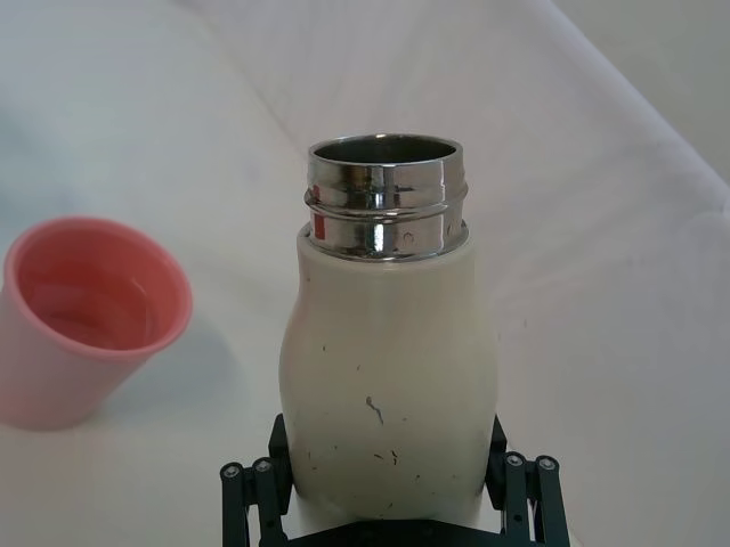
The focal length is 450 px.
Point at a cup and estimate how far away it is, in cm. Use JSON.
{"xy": [95, 296], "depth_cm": 21.4}
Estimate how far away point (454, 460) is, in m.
0.127
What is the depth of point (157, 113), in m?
0.416
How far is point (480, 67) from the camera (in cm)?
43.0
